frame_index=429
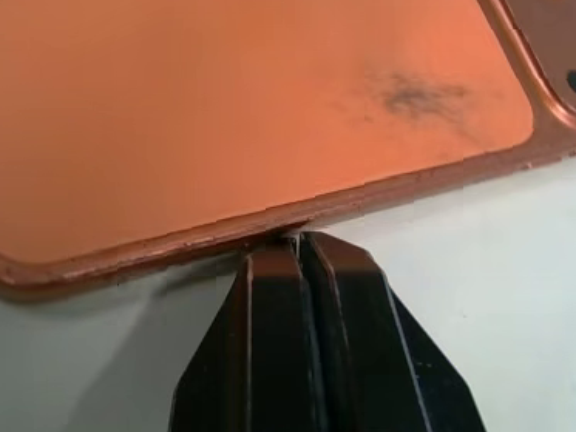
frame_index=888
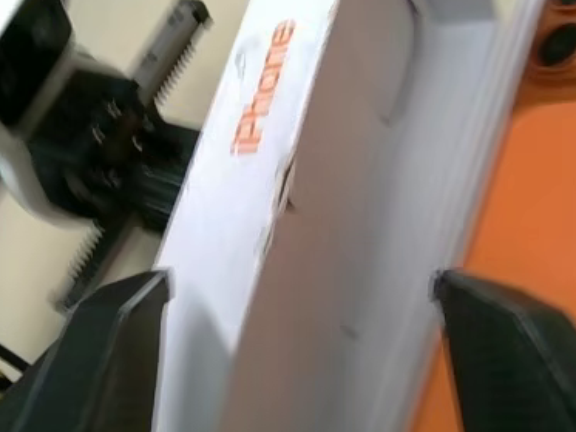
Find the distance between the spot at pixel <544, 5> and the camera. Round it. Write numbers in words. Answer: twenty centimetres
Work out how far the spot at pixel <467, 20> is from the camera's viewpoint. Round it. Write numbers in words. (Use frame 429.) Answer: thirteen centimetres
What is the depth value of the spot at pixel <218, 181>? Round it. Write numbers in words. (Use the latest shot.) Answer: fourteen centimetres
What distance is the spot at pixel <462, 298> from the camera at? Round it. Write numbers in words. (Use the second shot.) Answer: nine centimetres
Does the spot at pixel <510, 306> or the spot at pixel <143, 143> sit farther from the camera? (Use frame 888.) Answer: the spot at pixel <143, 143>
